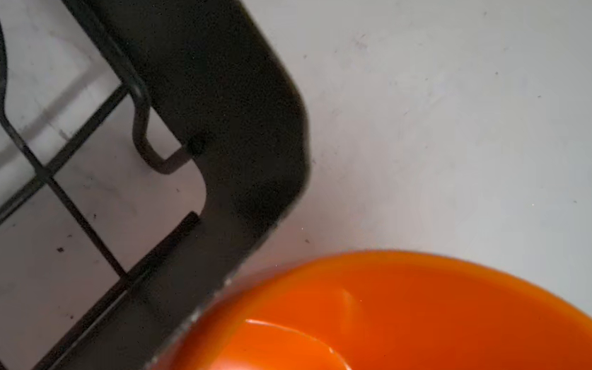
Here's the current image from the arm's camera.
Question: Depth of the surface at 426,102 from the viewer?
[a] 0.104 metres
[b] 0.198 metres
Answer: [b]

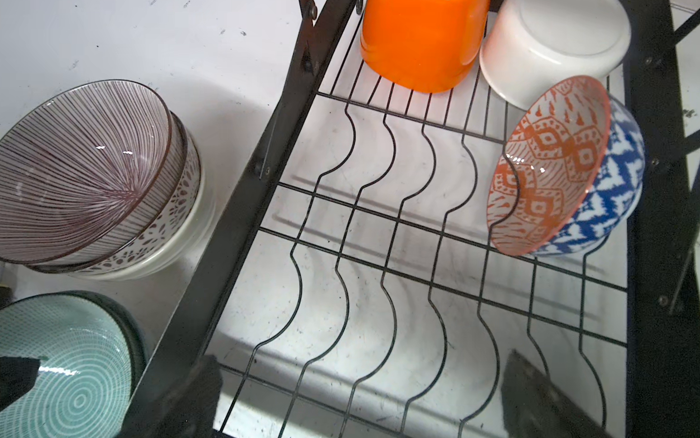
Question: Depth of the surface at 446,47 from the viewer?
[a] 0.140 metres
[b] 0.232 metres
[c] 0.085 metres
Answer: [b]

